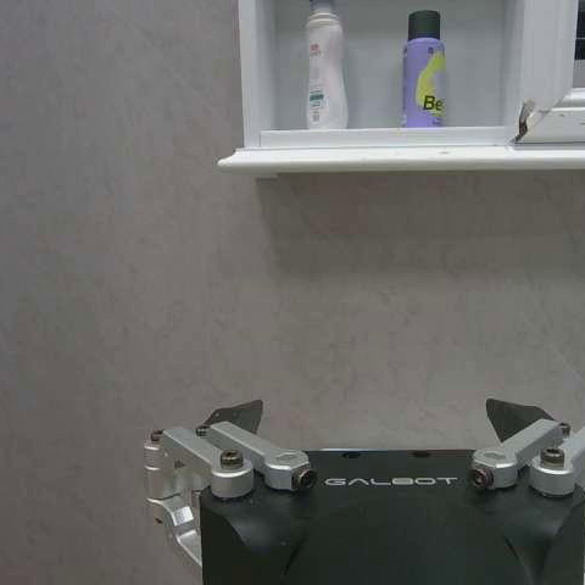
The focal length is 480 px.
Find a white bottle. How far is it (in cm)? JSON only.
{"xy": [328, 109], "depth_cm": 51.5}
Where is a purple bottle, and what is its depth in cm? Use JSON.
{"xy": [425, 51], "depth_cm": 49.7}
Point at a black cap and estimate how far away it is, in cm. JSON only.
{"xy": [423, 21], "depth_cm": 49.5}
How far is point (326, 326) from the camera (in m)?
0.640
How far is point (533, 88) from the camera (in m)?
0.455
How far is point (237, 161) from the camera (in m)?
0.483
